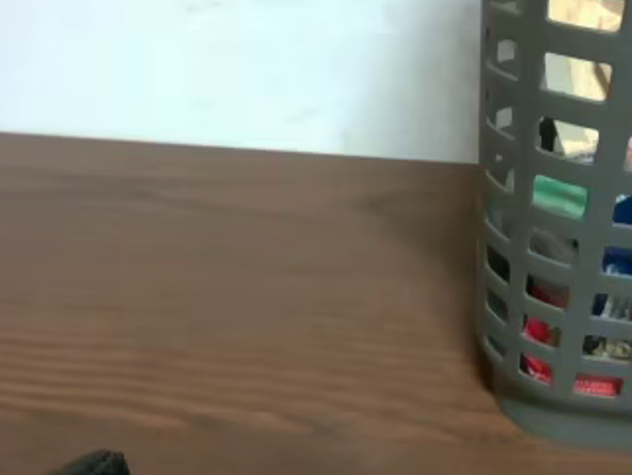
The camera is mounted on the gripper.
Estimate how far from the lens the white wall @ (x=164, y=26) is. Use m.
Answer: about 0.602m
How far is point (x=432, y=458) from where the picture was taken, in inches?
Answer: about 11.9in
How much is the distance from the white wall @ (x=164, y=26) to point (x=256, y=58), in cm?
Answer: about 8.2cm
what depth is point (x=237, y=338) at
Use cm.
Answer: about 39.1cm
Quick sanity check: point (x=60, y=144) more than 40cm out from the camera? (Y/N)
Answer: Y
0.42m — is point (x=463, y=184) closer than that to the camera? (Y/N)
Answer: N
